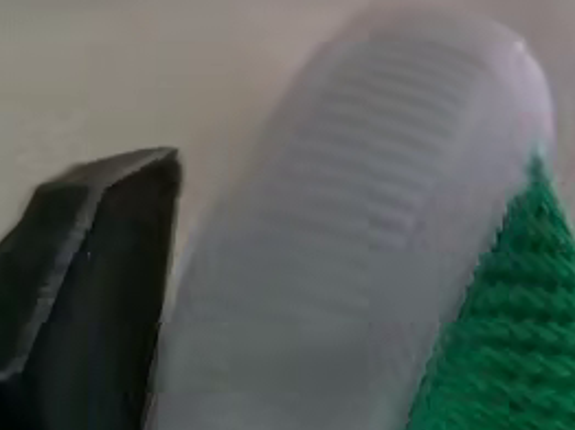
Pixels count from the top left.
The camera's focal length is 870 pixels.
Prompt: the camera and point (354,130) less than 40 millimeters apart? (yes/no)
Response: no

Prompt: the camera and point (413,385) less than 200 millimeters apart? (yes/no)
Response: yes

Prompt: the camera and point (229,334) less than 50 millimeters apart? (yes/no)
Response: no

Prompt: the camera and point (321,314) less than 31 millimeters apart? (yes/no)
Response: no

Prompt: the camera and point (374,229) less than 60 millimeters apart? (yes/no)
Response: no

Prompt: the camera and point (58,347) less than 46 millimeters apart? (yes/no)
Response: no

